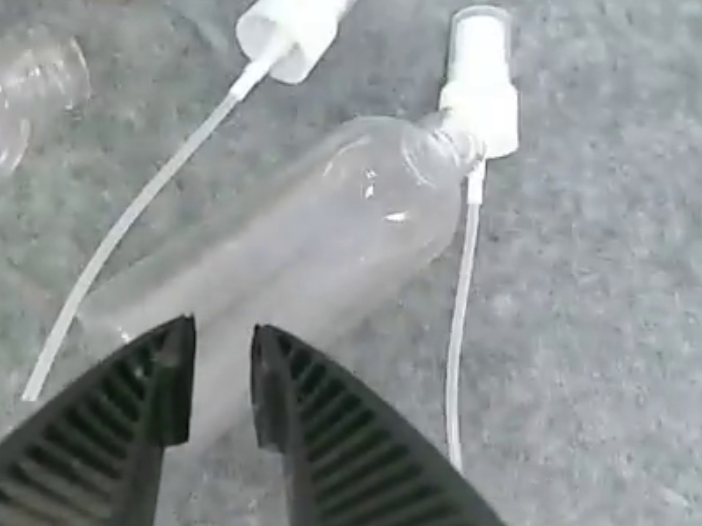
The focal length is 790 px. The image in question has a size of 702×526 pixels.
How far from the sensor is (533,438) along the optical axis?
23.3cm

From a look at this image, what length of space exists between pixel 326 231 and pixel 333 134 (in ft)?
0.092

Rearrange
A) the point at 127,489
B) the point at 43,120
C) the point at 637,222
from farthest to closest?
the point at 637,222 → the point at 43,120 → the point at 127,489

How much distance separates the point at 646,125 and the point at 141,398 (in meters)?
0.213

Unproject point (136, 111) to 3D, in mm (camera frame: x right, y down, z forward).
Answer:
(-56, -39, 201)

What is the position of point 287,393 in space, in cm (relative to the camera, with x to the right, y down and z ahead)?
(-0.9, 1.9, 11.7)

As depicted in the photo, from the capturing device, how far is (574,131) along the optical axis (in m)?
0.258

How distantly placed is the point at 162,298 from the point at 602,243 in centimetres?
13.9

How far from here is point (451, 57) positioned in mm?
235

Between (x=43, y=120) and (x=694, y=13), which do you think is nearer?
(x=43, y=120)

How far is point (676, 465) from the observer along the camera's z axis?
25.1 centimetres

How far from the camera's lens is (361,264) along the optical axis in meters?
0.220

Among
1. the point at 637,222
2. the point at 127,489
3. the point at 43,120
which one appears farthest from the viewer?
the point at 637,222

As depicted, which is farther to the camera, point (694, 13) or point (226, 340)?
point (694, 13)

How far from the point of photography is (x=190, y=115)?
8.14 inches

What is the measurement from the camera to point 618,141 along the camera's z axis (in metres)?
0.265

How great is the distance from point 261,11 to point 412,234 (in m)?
0.075

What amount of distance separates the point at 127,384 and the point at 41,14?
0.124 meters

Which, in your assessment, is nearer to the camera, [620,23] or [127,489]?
[127,489]

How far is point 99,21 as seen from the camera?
0.201m

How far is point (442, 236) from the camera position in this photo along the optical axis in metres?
0.232

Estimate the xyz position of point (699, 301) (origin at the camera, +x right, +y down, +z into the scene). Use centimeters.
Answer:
(11.1, 1.2, 26.7)

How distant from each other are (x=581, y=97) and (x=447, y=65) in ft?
0.164
